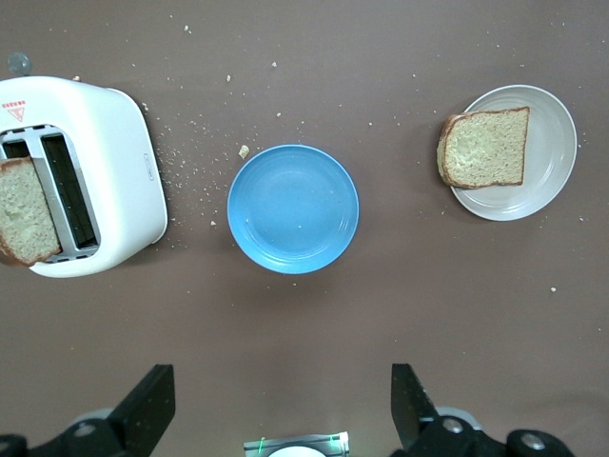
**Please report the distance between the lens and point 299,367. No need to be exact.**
65 cm.

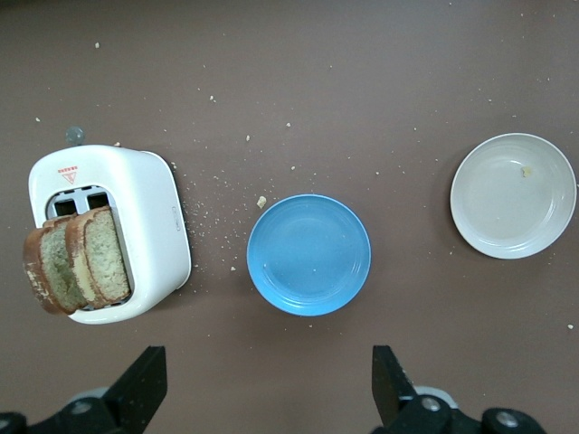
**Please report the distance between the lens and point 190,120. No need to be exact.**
57 cm.

